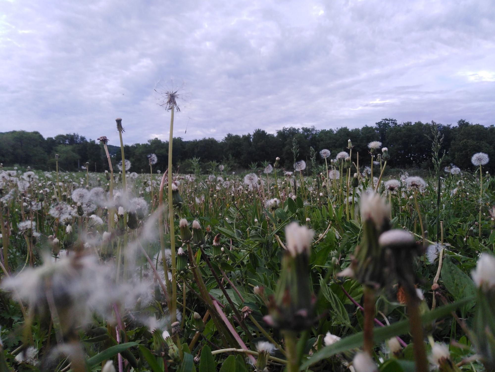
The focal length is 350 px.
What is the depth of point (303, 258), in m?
0.09
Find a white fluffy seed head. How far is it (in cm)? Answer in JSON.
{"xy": [374, 208], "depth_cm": 8.4}
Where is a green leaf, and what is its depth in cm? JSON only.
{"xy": [457, 283], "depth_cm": 25.2}
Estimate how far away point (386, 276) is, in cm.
8.3
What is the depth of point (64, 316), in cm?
10.3
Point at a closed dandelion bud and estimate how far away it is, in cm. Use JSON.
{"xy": [293, 283], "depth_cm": 8.8}
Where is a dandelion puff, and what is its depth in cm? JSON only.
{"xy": [298, 238], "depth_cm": 8.6}
